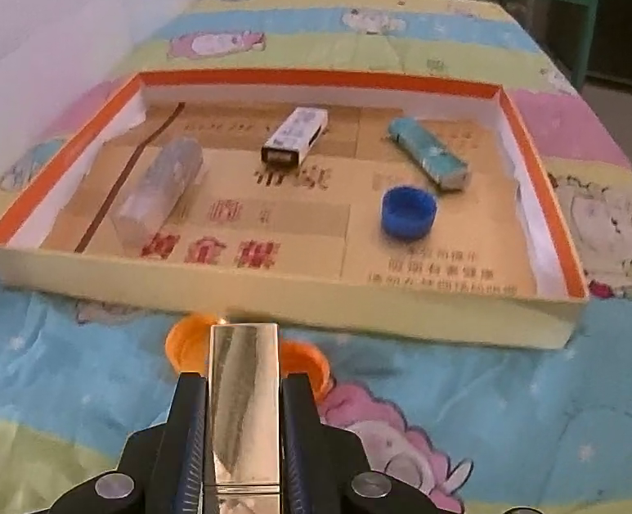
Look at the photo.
> Assess if the point at column 256, row 360 is at a larger distance from the camera than the point at column 627, row 304.
A: Yes
B: No
B
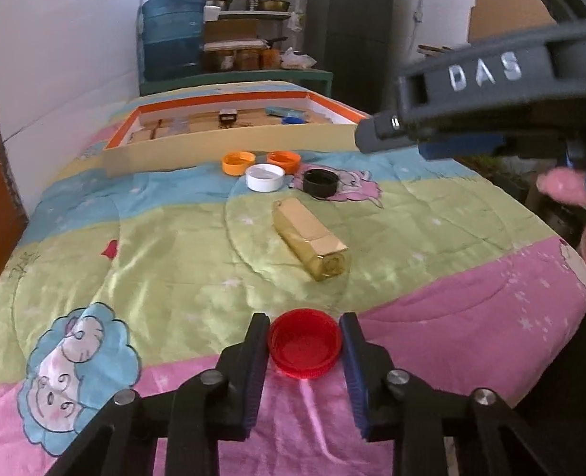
> Assess if the point at column 462, row 222 is at a larger distance from the camera than the point at column 319, row 34.
A: No
B: Yes
A
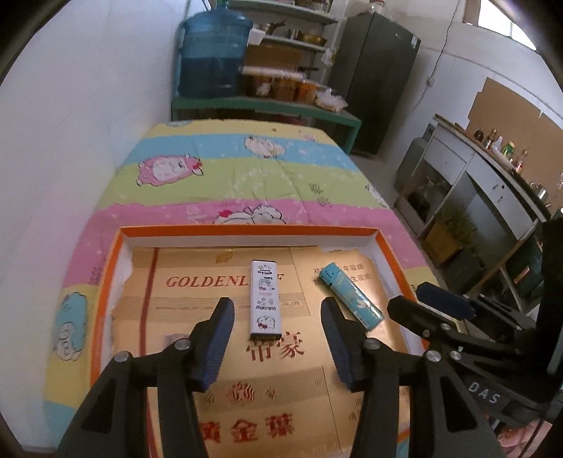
> Assess if the point at column 282, row 61 is at a larger distance from the camera than the point at column 147, row 194.
A: No
B: Yes
B
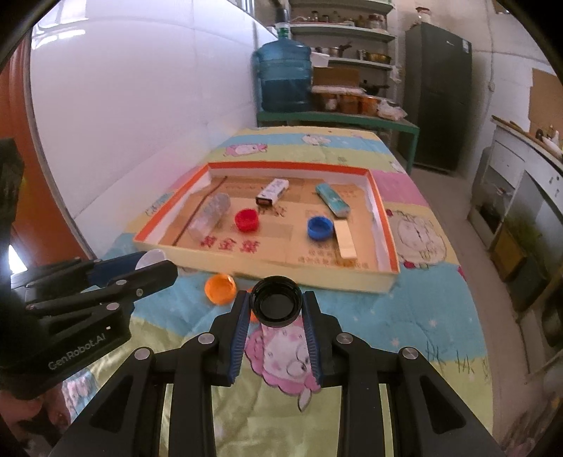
> Assess if the point at column 424, row 342 is at a larger distance from the camera than the point at column 234, row 314.
A: No
B: Yes
B
